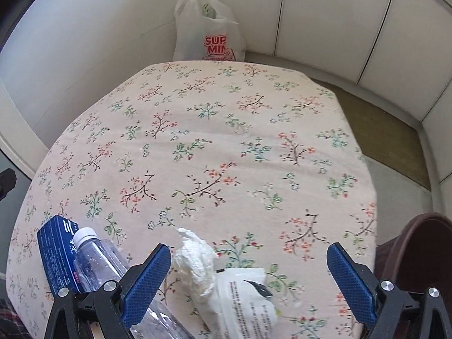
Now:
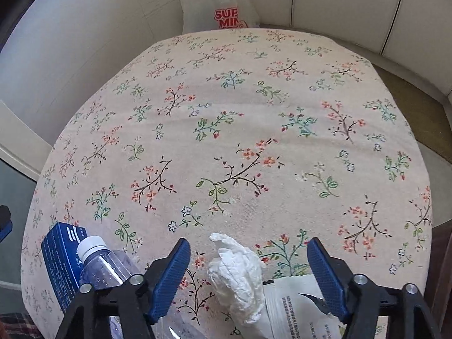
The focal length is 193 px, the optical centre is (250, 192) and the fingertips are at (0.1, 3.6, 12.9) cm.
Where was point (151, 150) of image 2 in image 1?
[138, 165]
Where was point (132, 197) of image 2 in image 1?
[121, 201]
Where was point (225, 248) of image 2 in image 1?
[187, 238]
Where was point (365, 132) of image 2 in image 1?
[312, 157]
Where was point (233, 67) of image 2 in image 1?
[210, 99]
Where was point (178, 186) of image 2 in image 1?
[157, 195]
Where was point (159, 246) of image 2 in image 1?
[139, 240]
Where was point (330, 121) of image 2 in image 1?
[282, 149]
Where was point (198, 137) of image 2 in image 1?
[176, 158]
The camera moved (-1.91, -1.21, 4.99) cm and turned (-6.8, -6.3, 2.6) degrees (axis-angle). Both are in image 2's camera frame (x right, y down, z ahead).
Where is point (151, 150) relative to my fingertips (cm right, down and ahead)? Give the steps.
In image 1: (138, 165)
Lens distortion: too large to triangulate
Depth ~ 18.8 cm
Right of the camera ~ -10.9 cm
Down from the camera ~ -4.6 cm
From the fingertips = (right, down, depth) - fingertips = (-10.9, -4.6, 18.8) - (0.1, 3.6, 12.9) = (-11.0, -8.2, 5.9) cm
Would the fingertips close on that exact spot? no
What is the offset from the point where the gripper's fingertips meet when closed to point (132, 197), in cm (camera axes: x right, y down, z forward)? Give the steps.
In image 1: (121, 201)
Lens distortion: too large to triangulate
Depth ~ 17.1 cm
Right of the camera ~ -12.0 cm
Down from the camera ~ 0.5 cm
From the fingertips = (right, down, depth) - fingertips = (-12.0, 0.5, 17.1) - (0.1, 3.6, 12.9) = (-12.1, -3.1, 4.2) cm
Would the fingertips close on that exact spot? no
